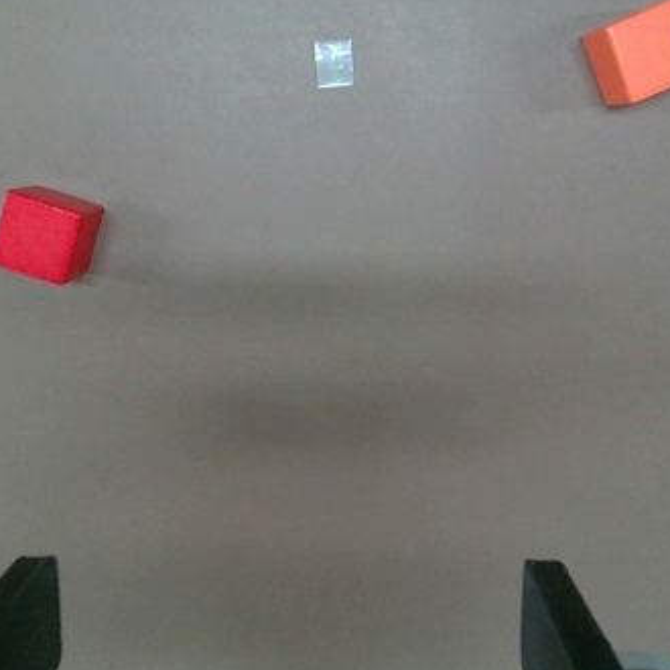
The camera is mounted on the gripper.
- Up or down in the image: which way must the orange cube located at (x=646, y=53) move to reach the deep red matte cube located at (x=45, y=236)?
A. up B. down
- B
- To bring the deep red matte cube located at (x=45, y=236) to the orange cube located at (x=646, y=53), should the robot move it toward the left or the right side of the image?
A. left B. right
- B
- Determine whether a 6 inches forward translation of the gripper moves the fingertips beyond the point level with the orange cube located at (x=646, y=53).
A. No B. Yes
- A
